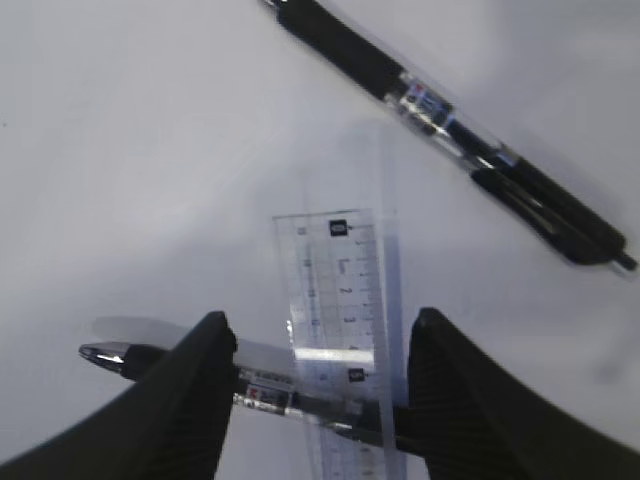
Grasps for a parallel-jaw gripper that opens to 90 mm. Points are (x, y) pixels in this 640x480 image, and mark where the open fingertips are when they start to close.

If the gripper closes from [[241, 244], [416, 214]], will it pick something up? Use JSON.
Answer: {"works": true}

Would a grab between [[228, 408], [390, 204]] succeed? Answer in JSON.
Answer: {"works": true}

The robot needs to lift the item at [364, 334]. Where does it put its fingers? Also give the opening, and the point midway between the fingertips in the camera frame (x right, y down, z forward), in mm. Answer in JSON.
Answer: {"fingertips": [[218, 304], [459, 328]], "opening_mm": 80, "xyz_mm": [5, 32, 163]}

